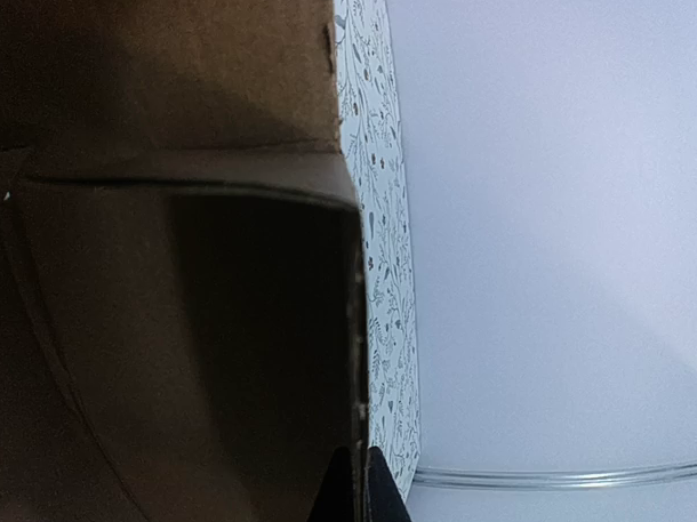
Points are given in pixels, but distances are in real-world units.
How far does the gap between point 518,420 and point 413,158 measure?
537 mm

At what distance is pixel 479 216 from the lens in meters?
0.608

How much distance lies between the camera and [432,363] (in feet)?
2.303

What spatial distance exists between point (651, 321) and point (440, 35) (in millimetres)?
614

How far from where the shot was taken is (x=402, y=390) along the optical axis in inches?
23.17

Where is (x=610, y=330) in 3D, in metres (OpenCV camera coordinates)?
(0.463, 0.123, 0.574)

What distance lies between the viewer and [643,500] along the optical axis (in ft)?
1.775

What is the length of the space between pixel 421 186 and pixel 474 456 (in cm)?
56.4

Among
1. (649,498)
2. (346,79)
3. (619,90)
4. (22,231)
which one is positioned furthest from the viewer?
(649,498)

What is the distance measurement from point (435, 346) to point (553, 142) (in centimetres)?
41.1

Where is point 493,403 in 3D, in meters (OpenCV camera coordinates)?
(0.278, 0.275, 0.682)

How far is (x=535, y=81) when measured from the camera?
0.521 metres

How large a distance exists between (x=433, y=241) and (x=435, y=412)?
1.143ft

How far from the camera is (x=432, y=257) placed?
652mm

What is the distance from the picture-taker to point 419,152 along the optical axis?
2.011ft

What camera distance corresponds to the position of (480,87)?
55.3cm

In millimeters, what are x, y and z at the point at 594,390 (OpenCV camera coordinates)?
(465, 244, 608)

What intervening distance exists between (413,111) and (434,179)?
118 mm

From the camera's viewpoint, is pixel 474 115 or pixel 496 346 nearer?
pixel 474 115

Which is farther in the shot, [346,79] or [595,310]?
[595,310]

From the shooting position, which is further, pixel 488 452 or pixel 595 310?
pixel 488 452

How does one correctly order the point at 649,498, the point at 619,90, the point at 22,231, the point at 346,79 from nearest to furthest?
the point at 22,231
the point at 346,79
the point at 619,90
the point at 649,498

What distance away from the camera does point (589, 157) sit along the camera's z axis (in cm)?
52.3
